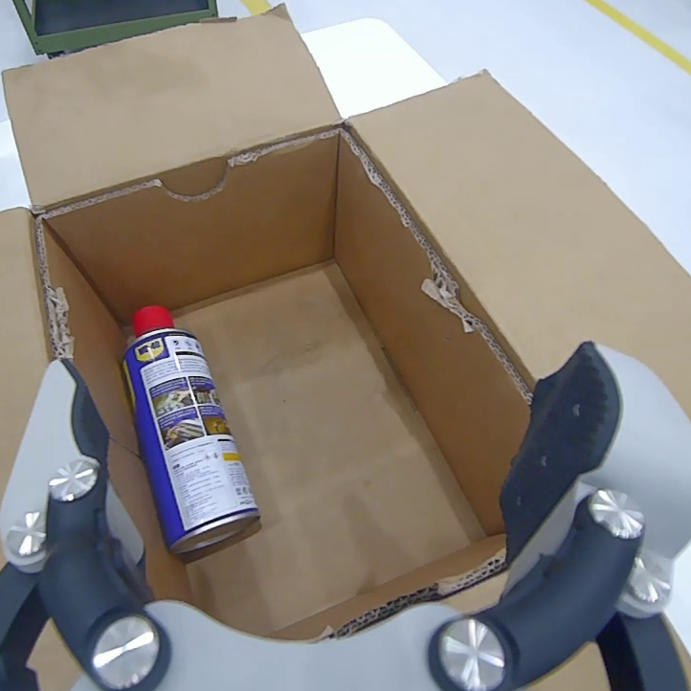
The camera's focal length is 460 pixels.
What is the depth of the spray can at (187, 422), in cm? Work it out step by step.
Actual size ~ 6.1 cm
Edge pixels: (140, 439), (223, 410)
Size in the image = sqrt((223 - 140)**2 + (439 - 410)**2) = 88 px
Distance from the camera = focal length * actual size / size in the image = 460 * 6.1 / 88 = 31.9 cm
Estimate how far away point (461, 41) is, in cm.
184.4
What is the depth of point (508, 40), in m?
1.855
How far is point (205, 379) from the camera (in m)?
0.354
